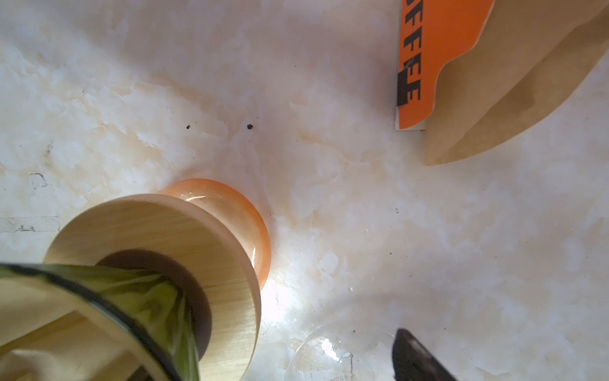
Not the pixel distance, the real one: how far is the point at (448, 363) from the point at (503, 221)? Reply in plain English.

As the crow flies, the point at (448, 363) to the point at (503, 221) is 11.6 centimeters.

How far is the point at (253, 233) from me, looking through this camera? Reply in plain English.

The depth at the point at (253, 233) is 20.5 centimeters.

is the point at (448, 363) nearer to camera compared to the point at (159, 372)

no

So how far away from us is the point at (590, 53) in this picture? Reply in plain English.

Looking through the camera, the point at (590, 53) is about 12.4 centimeters away.

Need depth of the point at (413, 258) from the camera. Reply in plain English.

As far as I can tell, the point at (413, 258) is 21.5 centimeters from the camera.

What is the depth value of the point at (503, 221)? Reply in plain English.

The z-distance from the camera to the point at (503, 221) is 21.0 centimeters.

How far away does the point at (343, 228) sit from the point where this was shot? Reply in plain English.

The range from the camera to the point at (343, 228) is 21.2 centimeters.

